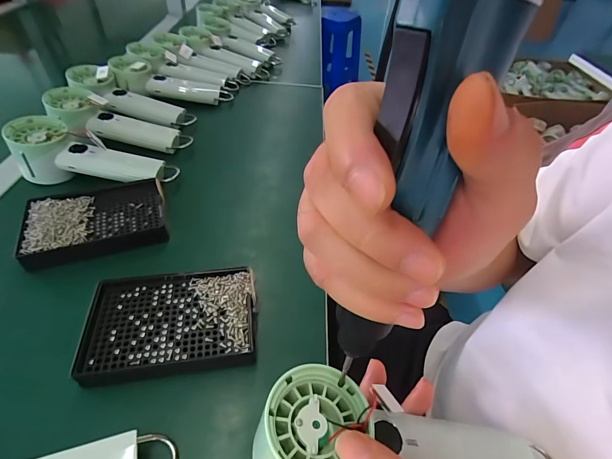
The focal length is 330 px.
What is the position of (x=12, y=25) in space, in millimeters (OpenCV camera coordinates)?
(-853, -593, 956)

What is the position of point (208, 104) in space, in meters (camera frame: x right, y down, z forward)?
(-0.176, -0.225, 0.595)

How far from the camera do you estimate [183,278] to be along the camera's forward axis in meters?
0.321

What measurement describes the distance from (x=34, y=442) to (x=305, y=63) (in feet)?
3.243

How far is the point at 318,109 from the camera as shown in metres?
0.637

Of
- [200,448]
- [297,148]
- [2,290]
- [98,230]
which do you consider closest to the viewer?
[200,448]

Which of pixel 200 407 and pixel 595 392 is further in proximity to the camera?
pixel 200 407

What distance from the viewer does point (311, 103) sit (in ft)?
2.126

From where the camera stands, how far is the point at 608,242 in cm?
21.0

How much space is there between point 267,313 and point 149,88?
0.466 meters

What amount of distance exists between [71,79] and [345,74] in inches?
98.31

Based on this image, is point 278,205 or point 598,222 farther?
point 278,205

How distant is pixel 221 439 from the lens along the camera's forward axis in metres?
0.244

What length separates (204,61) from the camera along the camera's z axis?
656 millimetres

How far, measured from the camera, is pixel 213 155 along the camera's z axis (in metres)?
0.492

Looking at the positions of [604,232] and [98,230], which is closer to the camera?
[604,232]

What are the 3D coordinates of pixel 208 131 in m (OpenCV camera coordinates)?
(-0.155, -0.155, 0.524)

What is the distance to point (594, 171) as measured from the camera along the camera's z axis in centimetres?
23.1

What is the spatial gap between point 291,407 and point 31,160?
41.5 cm

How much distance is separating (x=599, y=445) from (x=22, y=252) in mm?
480

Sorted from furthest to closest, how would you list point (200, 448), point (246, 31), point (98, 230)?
point (246, 31)
point (98, 230)
point (200, 448)

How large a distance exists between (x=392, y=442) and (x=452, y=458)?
39 mm

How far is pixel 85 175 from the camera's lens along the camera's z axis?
0.419m
